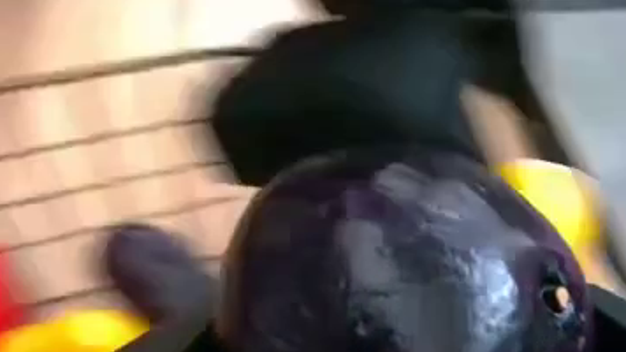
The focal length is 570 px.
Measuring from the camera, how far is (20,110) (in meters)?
0.40

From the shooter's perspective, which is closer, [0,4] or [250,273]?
[250,273]

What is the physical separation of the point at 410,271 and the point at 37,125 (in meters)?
0.38

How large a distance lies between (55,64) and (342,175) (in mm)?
401

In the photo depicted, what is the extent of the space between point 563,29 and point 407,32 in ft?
6.48

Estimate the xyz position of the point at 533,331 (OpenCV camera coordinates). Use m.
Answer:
(0.028, 0.020, 0.070)

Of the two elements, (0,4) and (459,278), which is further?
(0,4)

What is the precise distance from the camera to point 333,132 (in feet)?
0.45

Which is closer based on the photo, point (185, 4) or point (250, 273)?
point (250, 273)

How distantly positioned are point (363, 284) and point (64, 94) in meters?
0.39

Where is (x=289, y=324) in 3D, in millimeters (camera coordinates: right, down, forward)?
(-3, 19, 73)

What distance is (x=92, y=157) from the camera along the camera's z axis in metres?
0.38

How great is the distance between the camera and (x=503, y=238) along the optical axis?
0.08 metres

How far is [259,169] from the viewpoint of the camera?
15.7 centimetres

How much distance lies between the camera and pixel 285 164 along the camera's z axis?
15.0cm

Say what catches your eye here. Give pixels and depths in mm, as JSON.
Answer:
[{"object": "dark purple eggplant", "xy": [400, 351], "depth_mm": 68}]

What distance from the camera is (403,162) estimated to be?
3.30 inches

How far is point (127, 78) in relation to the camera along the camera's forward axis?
1.392 ft
